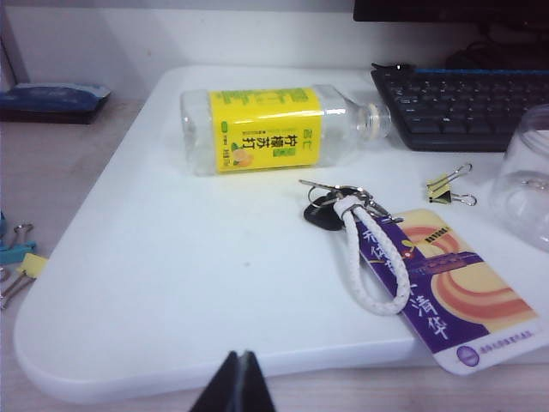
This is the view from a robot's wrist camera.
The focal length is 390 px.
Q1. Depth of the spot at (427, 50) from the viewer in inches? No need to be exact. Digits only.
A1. 22

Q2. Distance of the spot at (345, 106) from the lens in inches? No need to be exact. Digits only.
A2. 12

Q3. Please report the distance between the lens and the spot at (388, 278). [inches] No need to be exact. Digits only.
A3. 9

